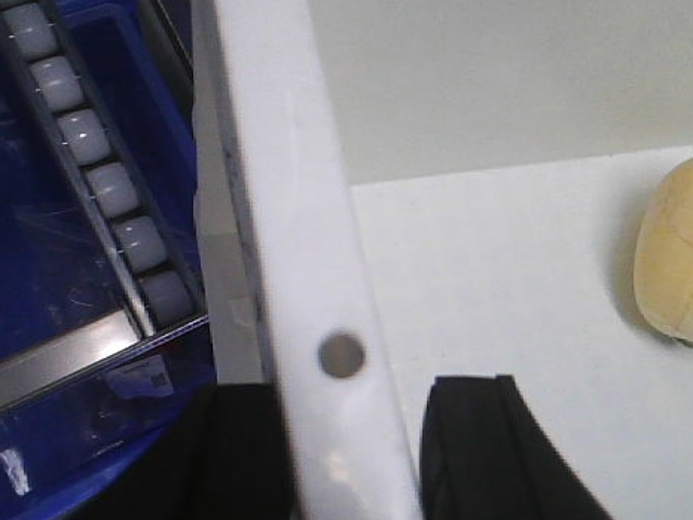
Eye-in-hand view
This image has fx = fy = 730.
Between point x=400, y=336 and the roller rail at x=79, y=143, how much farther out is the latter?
10.5 centimetres
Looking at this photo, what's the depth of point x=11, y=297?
87.6 centimetres
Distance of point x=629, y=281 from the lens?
35.2 centimetres
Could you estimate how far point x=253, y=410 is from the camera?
9.8 centimetres
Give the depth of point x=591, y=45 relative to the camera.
28.8 centimetres
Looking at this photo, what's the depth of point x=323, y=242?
10.2 centimetres
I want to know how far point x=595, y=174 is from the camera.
37.3 centimetres
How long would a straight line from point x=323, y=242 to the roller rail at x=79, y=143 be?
37.5 centimetres
